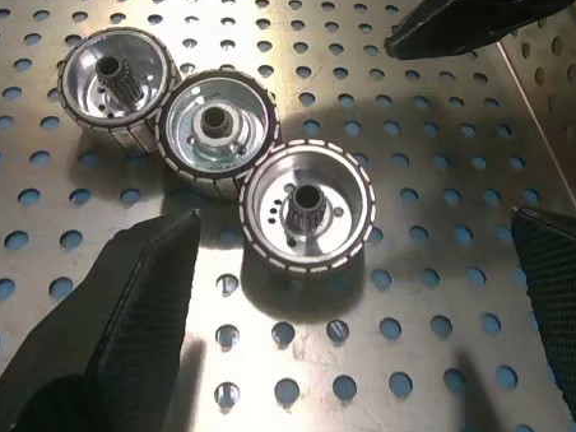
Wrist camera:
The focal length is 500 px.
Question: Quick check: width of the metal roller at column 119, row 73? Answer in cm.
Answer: 4 centimeters

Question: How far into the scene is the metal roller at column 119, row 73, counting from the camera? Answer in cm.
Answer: 16 centimeters

